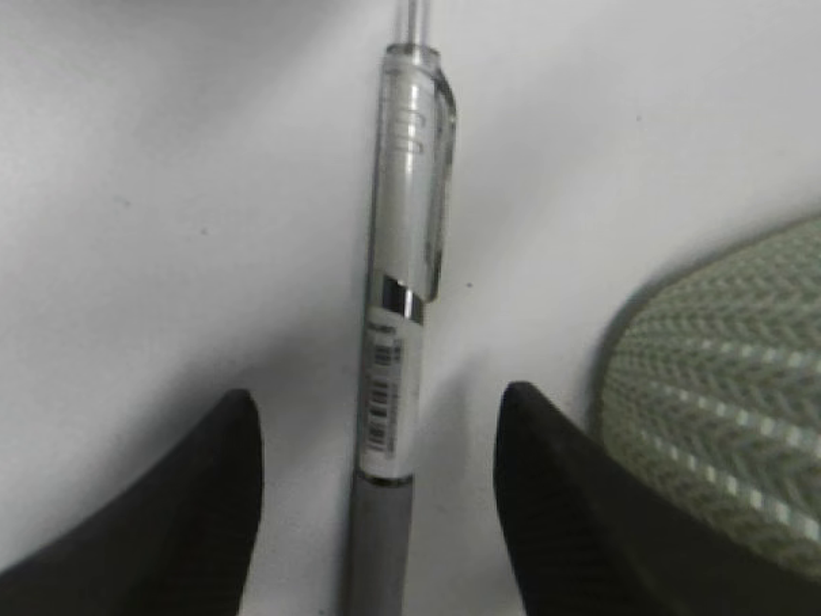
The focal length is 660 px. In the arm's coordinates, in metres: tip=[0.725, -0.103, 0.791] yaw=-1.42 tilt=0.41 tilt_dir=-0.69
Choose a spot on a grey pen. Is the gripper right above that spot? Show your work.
Grey pen: at (402, 353)
Where the gripper would land: (365, 421)
Offset right in the image ~ 0.007 m
Offset up in the image ~ 0.013 m
Image right, in the arm's axes = (cos(yaw), sin(yaw)) = (cos(-1.42), sin(-1.42)) = (0.150, -0.989)
Image up, in the arm's axes = (-sin(yaw), cos(yaw)) = (0.989, 0.150)
Move = offset right * image right + offset up * image up = 0.007 * (0.150, -0.989) + 0.013 * (0.989, 0.150) = (0.014, -0.005) m
Target = tip + move = (0.725, -0.103) + (0.014, -0.005) = (0.739, -0.108) m
Length of the move = sqrt(0.014**2 + (-0.005)**2) = 0.015 m
Lined up (within 0.02 m)? 0.015 < 0.02, so yes
